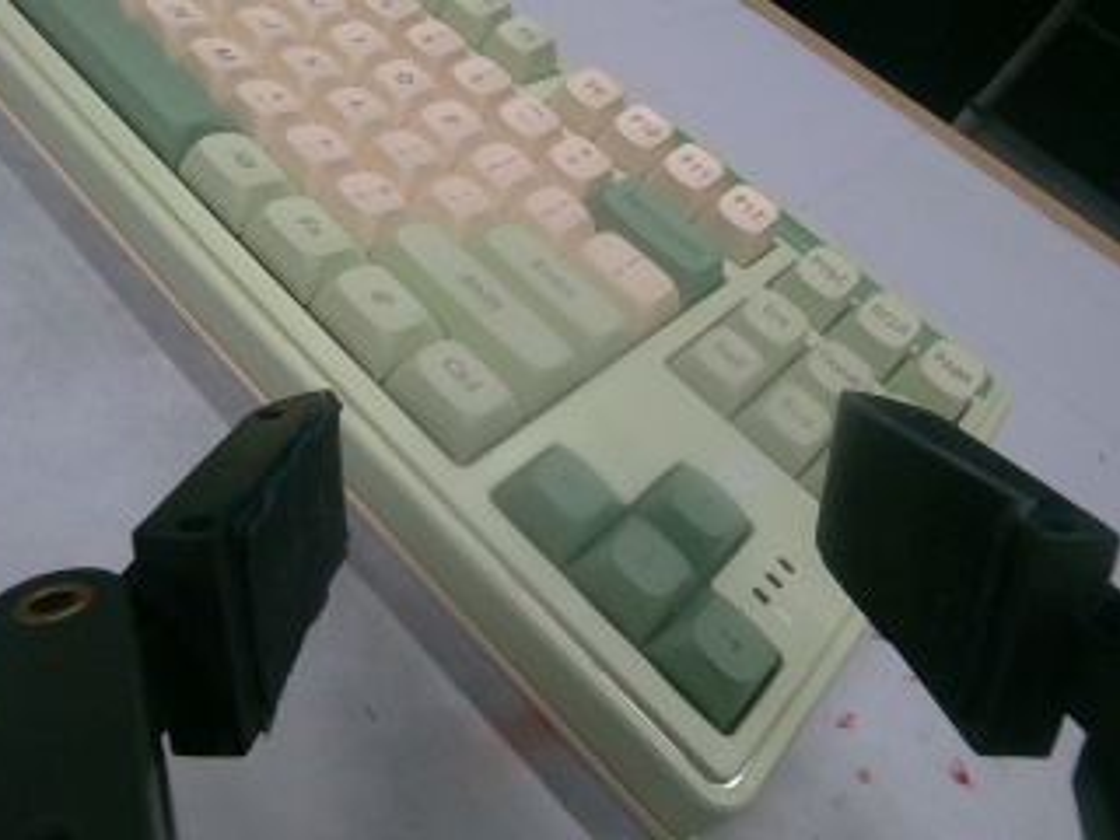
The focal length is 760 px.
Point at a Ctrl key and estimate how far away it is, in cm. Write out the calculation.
Pixel: (446, 390)
Edge pixels: (413, 357), (495, 439)
Span in pixels = sqrt((495 - 413)^2 + (439 - 357)^2) = 116 px
True span ≈ 2.2 cm
Distance from the camera = focal length * true span / span in pixels = 760 * 2.2 / 116 = 14.4 cm
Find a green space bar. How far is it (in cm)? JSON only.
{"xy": [166, 110], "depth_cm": 16.6}
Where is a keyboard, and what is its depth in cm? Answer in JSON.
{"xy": [456, 243], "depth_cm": 17.3}
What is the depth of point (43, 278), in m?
0.16
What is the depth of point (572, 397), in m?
0.16
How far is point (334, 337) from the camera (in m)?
0.15
